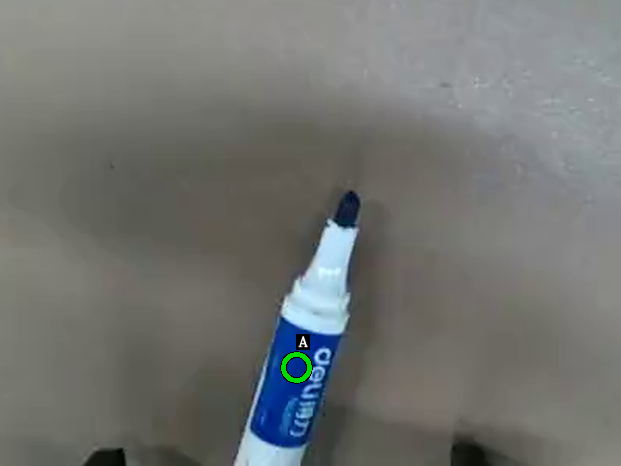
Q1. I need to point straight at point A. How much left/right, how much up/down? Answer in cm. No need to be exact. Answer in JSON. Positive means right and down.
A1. {"right_cm": 0, "down_cm": -3}

